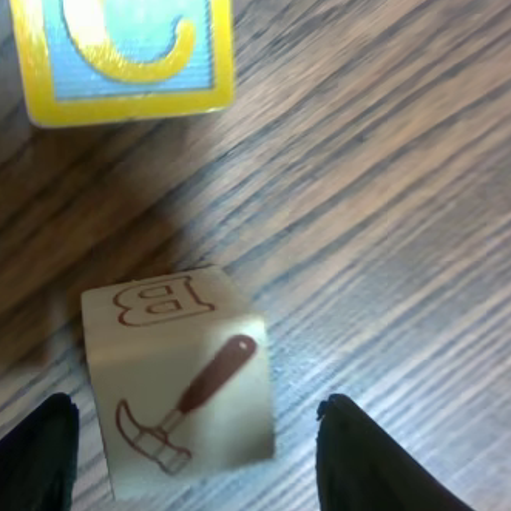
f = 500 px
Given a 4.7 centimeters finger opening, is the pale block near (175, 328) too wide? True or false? false
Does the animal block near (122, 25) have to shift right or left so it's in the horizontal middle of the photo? right
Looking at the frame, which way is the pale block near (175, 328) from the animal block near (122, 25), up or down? down
